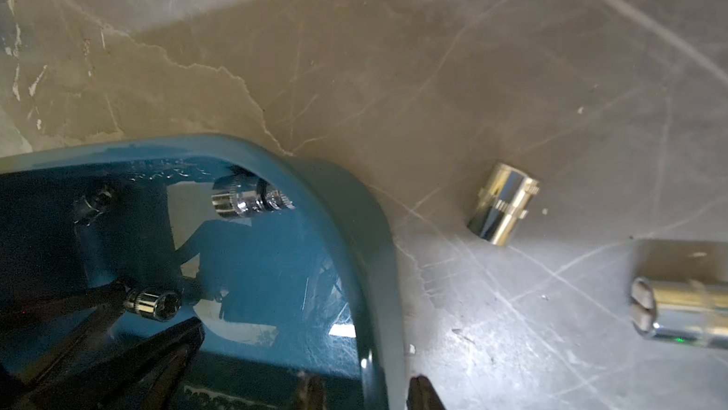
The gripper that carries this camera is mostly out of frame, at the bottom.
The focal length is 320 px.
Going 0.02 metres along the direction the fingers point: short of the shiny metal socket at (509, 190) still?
Yes
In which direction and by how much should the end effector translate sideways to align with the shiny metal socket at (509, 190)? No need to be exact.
Roughly 0.05 metres right.
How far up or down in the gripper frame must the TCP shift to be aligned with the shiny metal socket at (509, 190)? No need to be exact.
Looks like 0.05 metres up.
